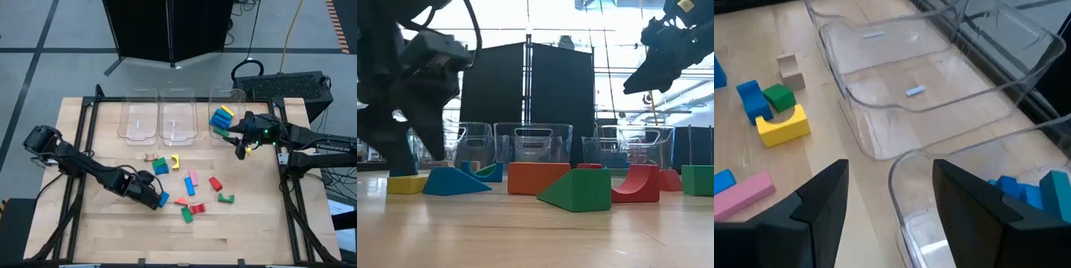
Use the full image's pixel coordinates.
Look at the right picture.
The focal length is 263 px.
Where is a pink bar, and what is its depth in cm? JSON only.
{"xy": [736, 195], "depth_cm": 27.9}
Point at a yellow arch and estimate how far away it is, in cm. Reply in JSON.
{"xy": [786, 126], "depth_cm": 32.3}
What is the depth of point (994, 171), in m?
0.30
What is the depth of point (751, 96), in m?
0.37
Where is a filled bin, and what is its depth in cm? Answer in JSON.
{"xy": [970, 159], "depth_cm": 31.7}
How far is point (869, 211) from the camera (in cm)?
27.8
